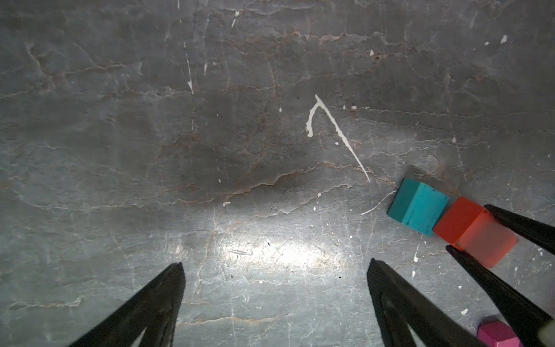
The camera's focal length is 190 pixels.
[INFO] farther from lens, point x=122, y=265 or point x=390, y=130: point x=390, y=130
[INFO] viewer distance to point x=225, y=308 (centimetres): 13.5
[INFO] point x=309, y=135 camera depth (centimetres): 12.8
[INFO] point x=64, y=247 depth (centimetres): 11.1
